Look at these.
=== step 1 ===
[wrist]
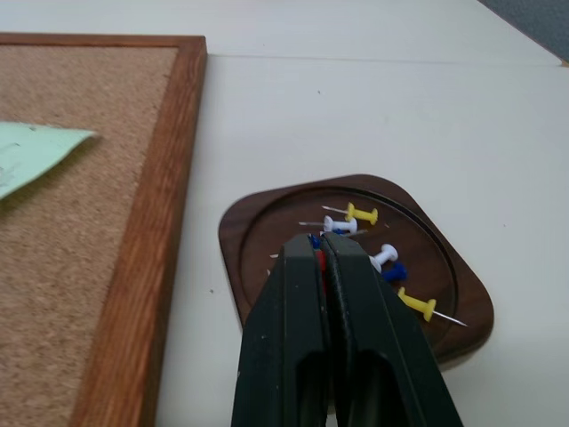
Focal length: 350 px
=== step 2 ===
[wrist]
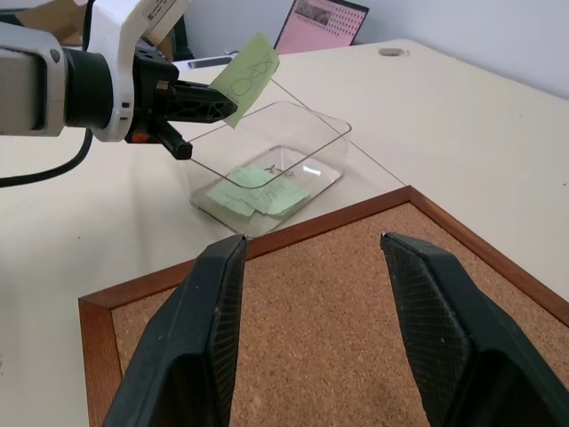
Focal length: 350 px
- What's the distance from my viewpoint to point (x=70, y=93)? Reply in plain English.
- Estimated at 204 millimeters.
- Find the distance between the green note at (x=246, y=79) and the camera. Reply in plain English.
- About 296 millimeters.
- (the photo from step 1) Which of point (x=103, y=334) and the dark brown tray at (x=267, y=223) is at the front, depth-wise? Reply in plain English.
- The nearer one is point (x=103, y=334).
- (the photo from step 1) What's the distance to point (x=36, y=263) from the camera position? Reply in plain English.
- It's roughly 123 millimeters from the lens.
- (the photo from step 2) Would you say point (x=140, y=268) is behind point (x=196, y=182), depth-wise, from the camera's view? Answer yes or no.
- No
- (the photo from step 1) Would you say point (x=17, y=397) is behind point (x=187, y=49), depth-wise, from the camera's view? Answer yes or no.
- No
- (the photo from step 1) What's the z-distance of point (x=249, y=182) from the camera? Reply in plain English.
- The depth is 172 millimeters.
